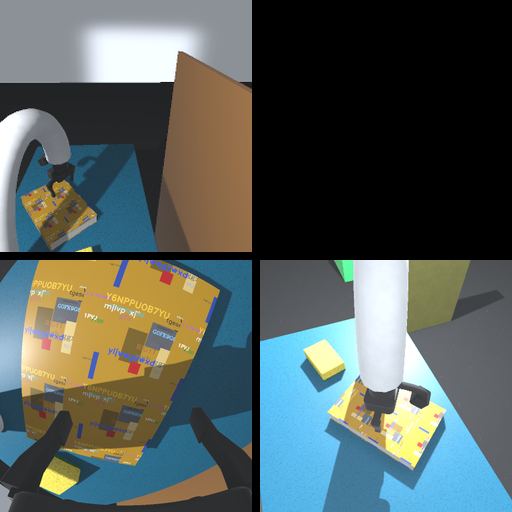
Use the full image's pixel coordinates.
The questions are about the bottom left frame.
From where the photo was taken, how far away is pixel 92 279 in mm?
105

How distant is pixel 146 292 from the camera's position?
0.111 metres

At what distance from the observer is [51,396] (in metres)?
0.155

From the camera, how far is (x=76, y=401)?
0.517ft

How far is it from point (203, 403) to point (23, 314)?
262 mm

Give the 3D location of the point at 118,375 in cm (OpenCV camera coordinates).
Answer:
(-0.7, -1.0, 14.4)

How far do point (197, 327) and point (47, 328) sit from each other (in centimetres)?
13.6

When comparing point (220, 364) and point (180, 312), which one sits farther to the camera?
point (220, 364)

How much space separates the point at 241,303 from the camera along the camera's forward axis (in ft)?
0.439

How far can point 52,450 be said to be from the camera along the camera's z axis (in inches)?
2.95

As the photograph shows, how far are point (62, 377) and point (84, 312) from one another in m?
0.066

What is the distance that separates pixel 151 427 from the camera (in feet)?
0.571

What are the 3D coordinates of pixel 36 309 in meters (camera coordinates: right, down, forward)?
(-0.082, -0.069, 0.114)

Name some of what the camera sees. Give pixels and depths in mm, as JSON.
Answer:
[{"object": "sponge", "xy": [60, 475], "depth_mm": 223}, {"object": "book", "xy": [109, 349], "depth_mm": 133}]

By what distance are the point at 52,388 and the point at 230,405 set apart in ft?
0.811

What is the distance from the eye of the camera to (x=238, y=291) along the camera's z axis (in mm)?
127

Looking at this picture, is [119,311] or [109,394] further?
[109,394]
